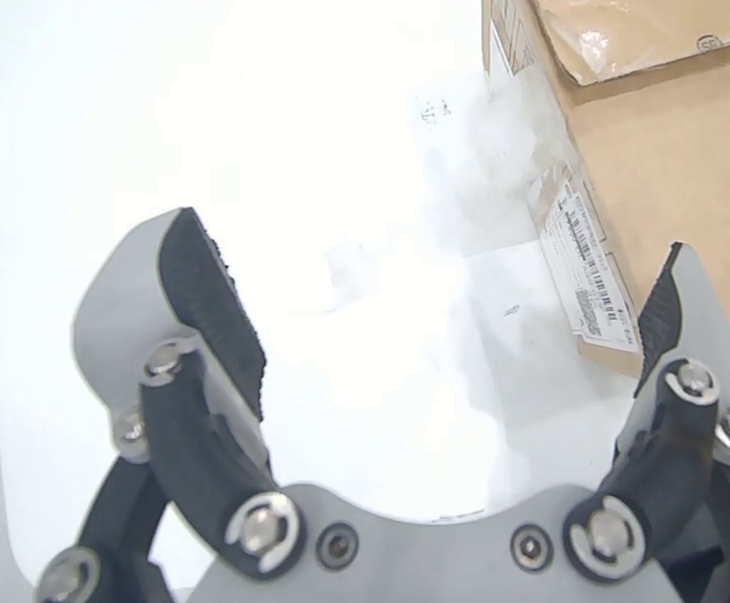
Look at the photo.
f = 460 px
What distance is the spot at 644,235 from the camera at?
A) 0.310 metres
B) 0.083 metres
C) 0.160 metres
D) 0.600 metres
C)
I need to know which of the spot at 690,418 and the spot at 260,294 is farther from the camera.
A) the spot at 260,294
B) the spot at 690,418
A)
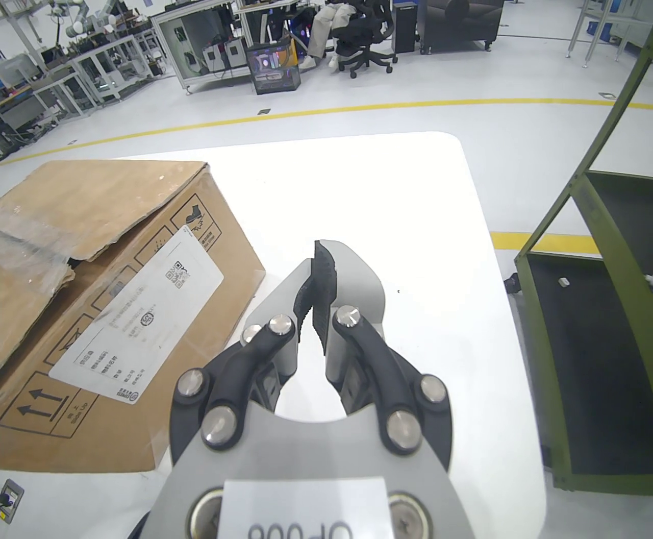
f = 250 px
What distance is the spot at 216,18 from the camera at?
A) 6.292 metres
B) 9.421 metres
C) 4.203 metres
D) 2.807 metres
D)
I need to know which of the spot at 296,109 and the spot at 311,35 is farther from the camera.
A) the spot at 296,109
B) the spot at 311,35
B)
